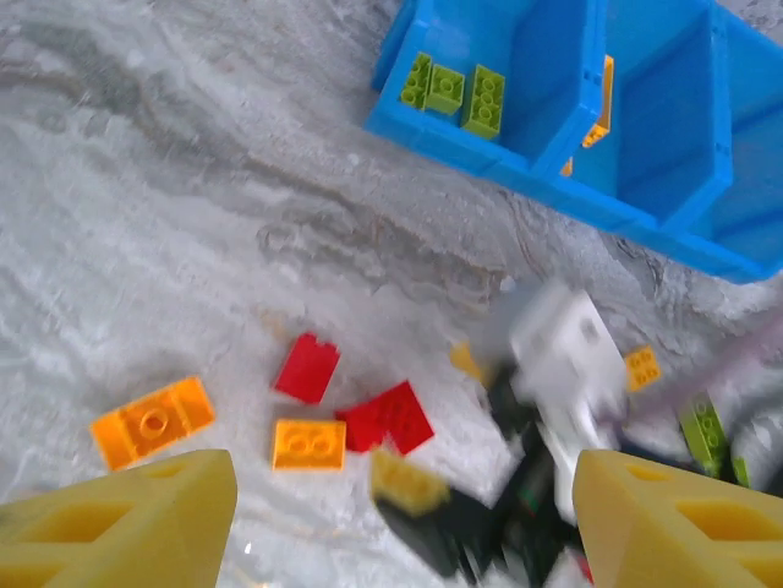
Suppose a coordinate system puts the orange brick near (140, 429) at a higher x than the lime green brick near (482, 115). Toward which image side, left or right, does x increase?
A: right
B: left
B
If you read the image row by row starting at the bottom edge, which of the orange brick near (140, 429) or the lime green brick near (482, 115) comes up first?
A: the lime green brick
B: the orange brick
B
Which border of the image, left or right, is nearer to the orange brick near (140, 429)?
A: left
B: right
A
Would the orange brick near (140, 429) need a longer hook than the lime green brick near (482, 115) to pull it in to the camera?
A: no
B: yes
A
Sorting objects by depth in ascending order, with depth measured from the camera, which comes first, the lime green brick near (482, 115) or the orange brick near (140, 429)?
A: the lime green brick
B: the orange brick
B
